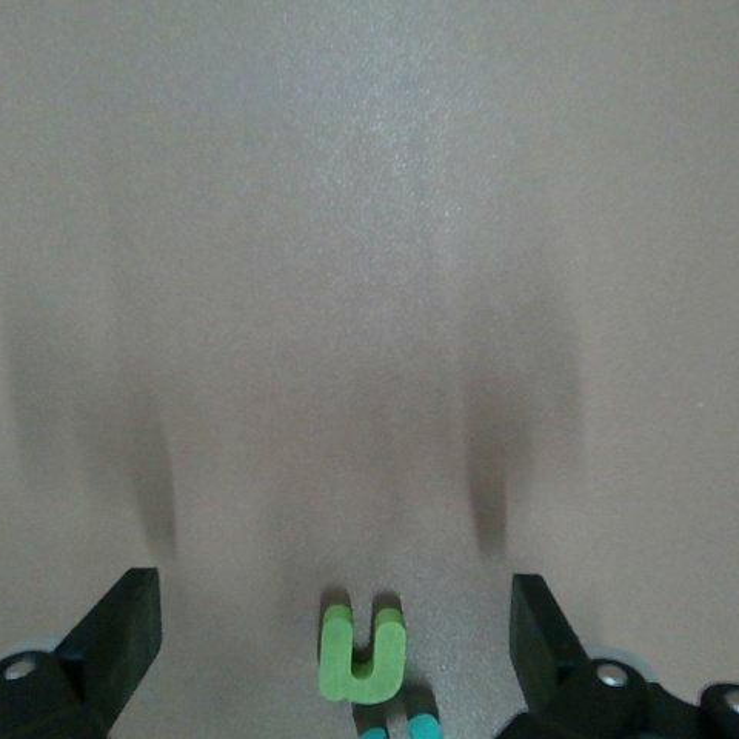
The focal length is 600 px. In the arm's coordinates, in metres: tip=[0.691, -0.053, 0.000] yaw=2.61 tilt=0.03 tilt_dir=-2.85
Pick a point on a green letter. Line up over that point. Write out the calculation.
Green letter: at (364, 684)
Going straight down, the gripper lands at: (337, 594)
Error right in the picture ≈ 0.007 m
Error up in the picture ≈ -0.022 m
Picture right, in the arm's axes = (cos(yaw), sin(yaw)) = (cos(2.61), sin(2.61)) = (-0.862, 0.507)
Picture up, in the arm's axes = (-sin(yaw), cos(yaw)) = (-0.507, -0.862)
Move = error right * picture right + error up * picture up = 0.007 * (-0.862, 0.507) + (-0.022) * (-0.507, -0.862) = (0.005, 0.023) m
Goal = tip + move = (0.691, -0.053) + (0.005, 0.023) = (0.696, -0.030) m
Distance to move = sqrt(0.005^2 + 0.023^2) = 0.024 m
Lined up before the move (within 0.02 m)? 0.024 >= 0.02, so no
